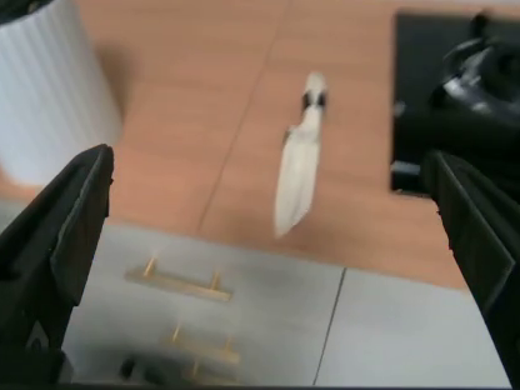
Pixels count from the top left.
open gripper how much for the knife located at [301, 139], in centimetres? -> The knife located at [301, 139]: about 4.3 centimetres.
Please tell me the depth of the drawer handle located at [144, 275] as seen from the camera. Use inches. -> Somewhere near 24.1 inches.
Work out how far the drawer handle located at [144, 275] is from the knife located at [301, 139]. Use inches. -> 12.4 inches or so.
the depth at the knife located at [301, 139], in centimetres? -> The camera is 50.0 centimetres from the knife located at [301, 139].
